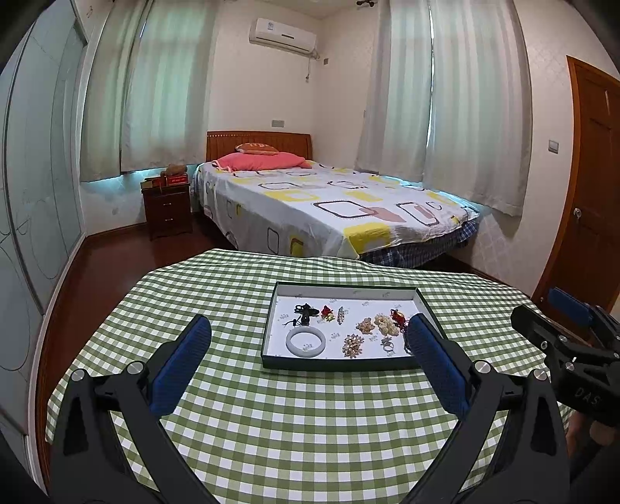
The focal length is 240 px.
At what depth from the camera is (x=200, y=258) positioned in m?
0.680

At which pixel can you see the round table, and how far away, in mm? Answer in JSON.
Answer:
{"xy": [271, 427], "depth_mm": 251}

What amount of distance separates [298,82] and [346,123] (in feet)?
2.934

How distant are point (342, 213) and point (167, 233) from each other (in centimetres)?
178.3

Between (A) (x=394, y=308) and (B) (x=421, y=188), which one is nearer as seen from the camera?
(A) (x=394, y=308)

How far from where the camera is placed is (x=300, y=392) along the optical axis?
0.309 metres

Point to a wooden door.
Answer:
(589,186)

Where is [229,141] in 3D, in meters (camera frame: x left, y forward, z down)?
(0.864, 2.277, -1.171)

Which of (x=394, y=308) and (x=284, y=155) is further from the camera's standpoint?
(x=284, y=155)

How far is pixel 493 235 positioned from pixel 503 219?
0.483 feet

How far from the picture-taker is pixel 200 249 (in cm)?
177.7

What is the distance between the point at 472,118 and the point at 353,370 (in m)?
1.882

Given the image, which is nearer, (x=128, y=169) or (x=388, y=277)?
(x=388, y=277)

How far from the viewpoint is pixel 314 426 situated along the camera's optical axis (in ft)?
0.842

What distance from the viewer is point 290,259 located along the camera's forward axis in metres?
0.683

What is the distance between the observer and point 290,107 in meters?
2.593

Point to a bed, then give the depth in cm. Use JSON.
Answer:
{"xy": [329, 209], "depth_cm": 93.9}

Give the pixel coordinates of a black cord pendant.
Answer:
(304, 310)

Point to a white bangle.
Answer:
(306, 341)

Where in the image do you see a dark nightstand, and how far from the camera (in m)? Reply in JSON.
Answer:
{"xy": [167, 211], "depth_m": 1.865}

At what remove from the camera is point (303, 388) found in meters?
0.316

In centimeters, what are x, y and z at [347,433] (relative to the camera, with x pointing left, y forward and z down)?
(-5.0, 24.6, 24.3)

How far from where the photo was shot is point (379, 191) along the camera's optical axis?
4.821 feet
